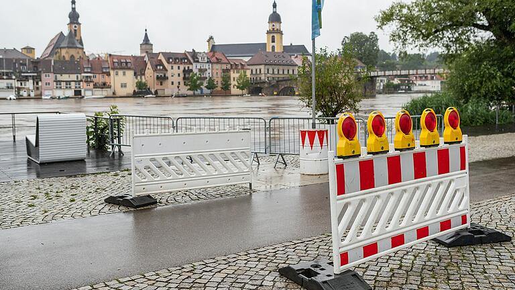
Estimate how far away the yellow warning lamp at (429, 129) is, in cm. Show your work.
Edges: (429, 108), (429, 146)
Real size: about 38.8 cm
Size in the image = 146 - 108 = 38 px
Focal length: about 590 px
Depth = focal length * real size / size in the image = 590 * 38.8 / 38 = 602.4 cm
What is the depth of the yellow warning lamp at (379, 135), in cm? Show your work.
Edges: (377, 110), (377, 153)
Real size: about 37.5 cm
Size in the image = 153 - 110 = 43 px
Depth = focal length * real size / size in the image = 590 * 37.5 / 43 = 514.5 cm
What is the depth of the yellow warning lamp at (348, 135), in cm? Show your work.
Edges: (346, 112), (349, 157)
Real size: about 37.7 cm
Size in the image = sqrt((349 - 346)^2 + (157 - 112)^2) = 45 px
Depth = focal length * real size / size in the image = 590 * 37.7 / 45 = 494.3 cm
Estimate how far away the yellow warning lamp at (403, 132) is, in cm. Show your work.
Edges: (401, 110), (405, 149)
Real size: about 37.6 cm
Size in the image = sqrt((405 - 401)^2 + (149 - 110)^2) = 39 px
Depth = focal length * real size / size in the image = 590 * 37.6 / 39 = 568.8 cm
